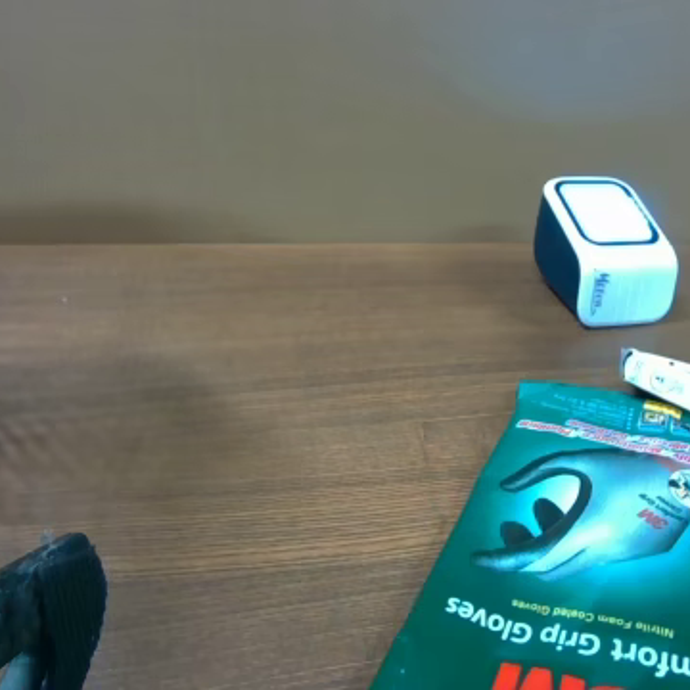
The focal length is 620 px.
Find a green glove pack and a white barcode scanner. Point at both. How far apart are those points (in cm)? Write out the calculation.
Green glove pack: pixel (579, 600), depth: about 25.5 cm
White barcode scanner: pixel (604, 252), depth: about 47.9 cm
Difference in the image plane: about 19.2 cm
Depth difference = 47.9 - 25.5 = 22.4 cm
Distance = sqrt(difference in the image plane^2 + depth difference^2) = sqrt(19.2^2 + 22.4^2) = 29.5 cm
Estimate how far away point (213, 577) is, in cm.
27.9
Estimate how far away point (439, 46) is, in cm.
53.0
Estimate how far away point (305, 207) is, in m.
0.59
